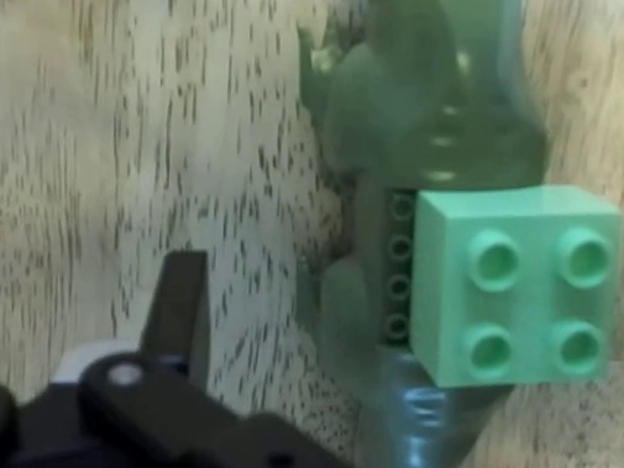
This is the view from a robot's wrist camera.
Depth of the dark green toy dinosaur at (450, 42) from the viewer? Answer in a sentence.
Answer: The dark green toy dinosaur at (450, 42) sits about 16.5 cm away.
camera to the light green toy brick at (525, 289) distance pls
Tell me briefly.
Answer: 15.7 cm, roughly.
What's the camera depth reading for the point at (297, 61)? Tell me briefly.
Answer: Roughly 21.1 cm.
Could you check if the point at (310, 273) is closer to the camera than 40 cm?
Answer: yes
